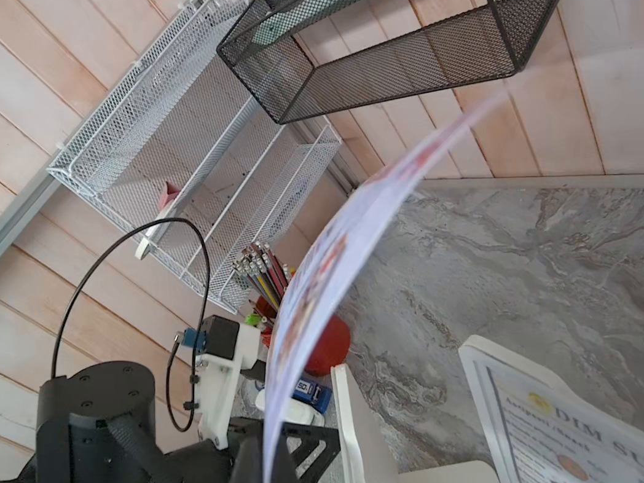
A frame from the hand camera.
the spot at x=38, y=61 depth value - 0.523 meters
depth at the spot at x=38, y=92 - 0.527 meters
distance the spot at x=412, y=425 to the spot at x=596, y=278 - 0.252 meters
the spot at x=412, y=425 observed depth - 0.510 meters
